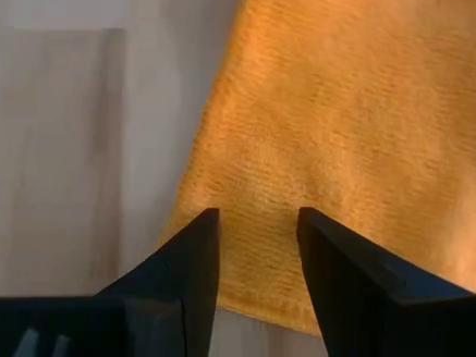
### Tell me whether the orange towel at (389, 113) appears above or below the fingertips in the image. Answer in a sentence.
The orange towel at (389, 113) appears above the fingertips in the image.

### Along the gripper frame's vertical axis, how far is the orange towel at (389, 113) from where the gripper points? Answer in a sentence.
The up/down offset of the orange towel at (389, 113) from the tool axis, in the gripper's frame, is 0.030 m up.

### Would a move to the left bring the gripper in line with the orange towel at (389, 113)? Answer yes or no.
No.

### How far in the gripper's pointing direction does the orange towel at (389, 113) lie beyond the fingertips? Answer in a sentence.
The axial distance from the jaws to the orange towel at (389, 113) is 0.021 m.

